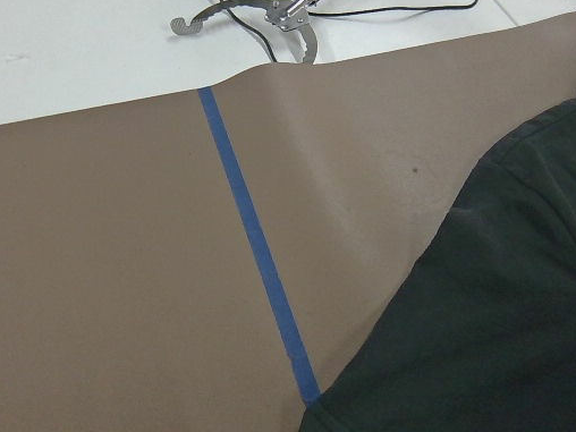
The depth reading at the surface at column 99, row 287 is 30.2 centimetres.
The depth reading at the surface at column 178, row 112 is 37.6 centimetres.
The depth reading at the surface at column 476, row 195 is 35.0 centimetres.
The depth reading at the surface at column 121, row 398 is 27.1 centimetres.
